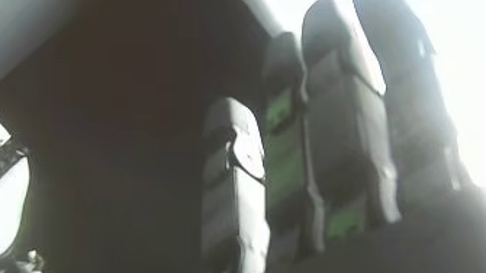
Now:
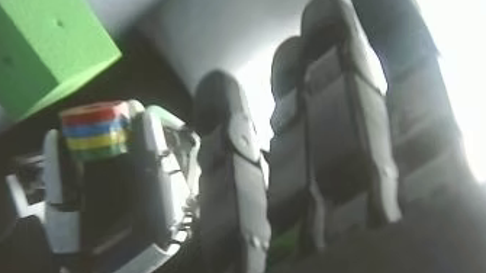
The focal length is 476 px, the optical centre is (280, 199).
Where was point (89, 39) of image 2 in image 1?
out of view
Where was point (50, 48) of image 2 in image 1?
out of view
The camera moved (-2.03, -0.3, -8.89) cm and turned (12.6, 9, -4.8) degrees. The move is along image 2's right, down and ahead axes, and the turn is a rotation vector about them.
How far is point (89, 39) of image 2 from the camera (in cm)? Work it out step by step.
In image 1: out of view, so can't triangulate
Depth by eye ≈ 31.3 cm
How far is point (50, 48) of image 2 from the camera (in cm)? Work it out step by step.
In image 1: out of view, so can't triangulate
Depth by eye ≈ 28.5 cm
